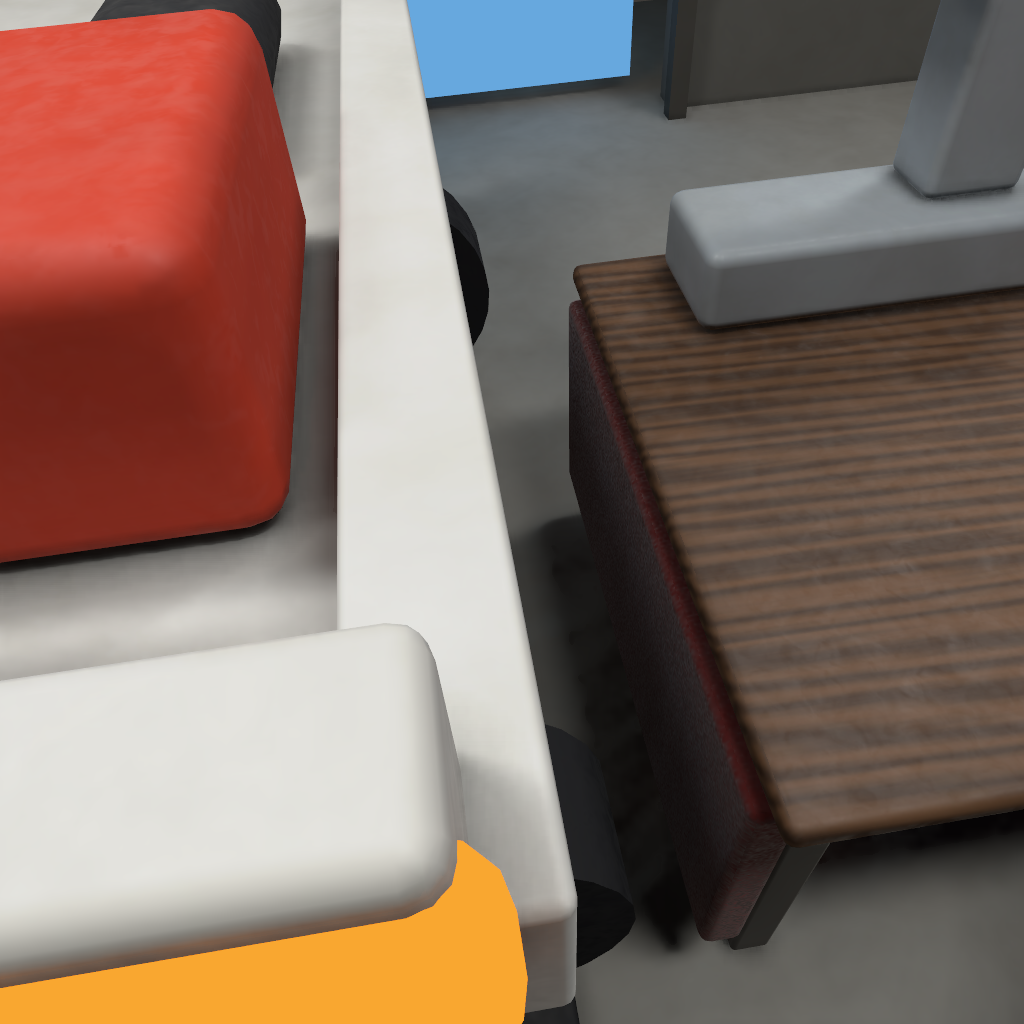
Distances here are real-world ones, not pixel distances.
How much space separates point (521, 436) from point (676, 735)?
4.969 ft

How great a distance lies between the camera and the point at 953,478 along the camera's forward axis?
52.62 inches

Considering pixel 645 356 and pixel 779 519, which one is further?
pixel 645 356

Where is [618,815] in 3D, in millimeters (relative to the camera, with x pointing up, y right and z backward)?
(-696, 244, -1837)

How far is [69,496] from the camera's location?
28.93 inches

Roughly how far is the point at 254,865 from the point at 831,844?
1795 mm

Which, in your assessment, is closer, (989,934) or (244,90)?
(244,90)

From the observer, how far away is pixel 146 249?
603 mm

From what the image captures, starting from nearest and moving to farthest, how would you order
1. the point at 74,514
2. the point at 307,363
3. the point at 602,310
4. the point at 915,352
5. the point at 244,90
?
the point at 74,514 < the point at 244,90 < the point at 307,363 < the point at 915,352 < the point at 602,310

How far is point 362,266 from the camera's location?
2.624ft

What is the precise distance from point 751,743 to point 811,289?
0.966m

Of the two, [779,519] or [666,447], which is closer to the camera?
[779,519]

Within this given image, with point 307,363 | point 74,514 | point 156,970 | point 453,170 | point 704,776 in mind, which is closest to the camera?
point 156,970

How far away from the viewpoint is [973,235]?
1.561 metres

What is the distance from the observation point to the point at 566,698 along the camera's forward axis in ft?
6.718

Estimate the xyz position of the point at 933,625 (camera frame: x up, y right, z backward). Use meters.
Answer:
(-0.162, 0.603, -1.145)

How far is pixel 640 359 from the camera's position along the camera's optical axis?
5.261ft

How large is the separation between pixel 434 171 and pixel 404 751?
2.638 feet

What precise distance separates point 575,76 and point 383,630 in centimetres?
508.4

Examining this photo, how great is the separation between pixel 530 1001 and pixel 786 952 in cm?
138.8

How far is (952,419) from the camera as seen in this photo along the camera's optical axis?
1.434 m

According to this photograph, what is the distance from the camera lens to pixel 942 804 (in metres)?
0.974

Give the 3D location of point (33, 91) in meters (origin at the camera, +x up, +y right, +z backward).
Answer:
(0.430, -0.489, -0.819)
